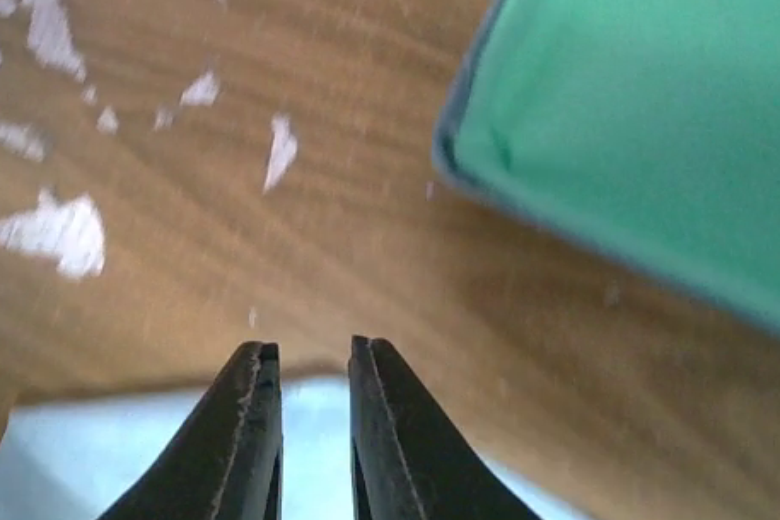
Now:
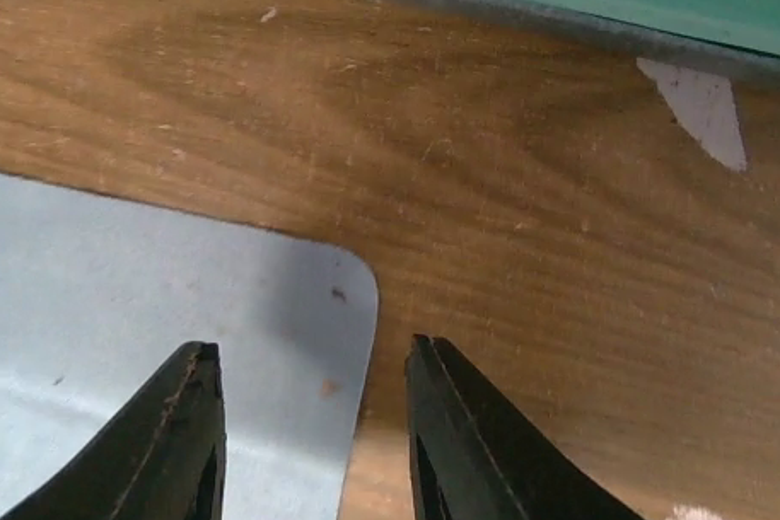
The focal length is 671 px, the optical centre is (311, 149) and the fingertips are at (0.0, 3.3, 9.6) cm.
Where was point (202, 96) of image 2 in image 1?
[534, 343]
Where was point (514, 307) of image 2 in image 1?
out of view
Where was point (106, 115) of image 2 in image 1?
[445, 335]
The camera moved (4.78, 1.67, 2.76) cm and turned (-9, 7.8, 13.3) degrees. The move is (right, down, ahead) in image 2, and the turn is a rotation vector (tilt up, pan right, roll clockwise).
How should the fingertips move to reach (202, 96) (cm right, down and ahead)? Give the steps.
Match in image 1: (534, 343)
Lens distortion: small
Without the rotation = (534, 343) rotated by (9, -7.8, -13.3) degrees = (457, 186)
Shift in x = 457 - 202 = 255 px
Pixels from centre = 457 - 311 = 146 px
Depth = (focal length * move right - pixels from centre * move ahead) / shift = (671 * 4.78 - 146 * 2.76) / 255 = (3207.38 - 402.96) / 255 = 2804.42 / 255 = 11.0 cm
Right of the camera = (x - centre x) * depth / focal length = (202 - 311) * 11.0 / 671 = -1.8 cm
Down from the camera = (y - centre y) * depth / focal length = (96 - 149) * 11.0 / 671 = -0.9 cm
From the fingertips = (right, down, depth) - fingertips = (-1.8, -0.9, 11.0) - (0.0, 3.3, 9.6) = (-1.8, -4.2, 1.4) cm
Between the fingers? no
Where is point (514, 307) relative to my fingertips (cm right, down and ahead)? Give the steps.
Match in image 1: out of view, so can't triangulate
Depth by eye: about 10.5 cm
Right of the camera = (x - centre x) * depth / focal length = (514 - 311) * 10.5 / 671 = 3.2 cm
Down from the camera = (y - centre y) * depth / focal length = (307 - 149) * 10.5 / 671 = 2.5 cm
From the fingertips = (right, down, depth) - fingertips = (3.2, 2.5, 10.5) - (0.0, 3.3, 9.6) = (3.2, -0.8, 0.9) cm
Between the fingers? maybe
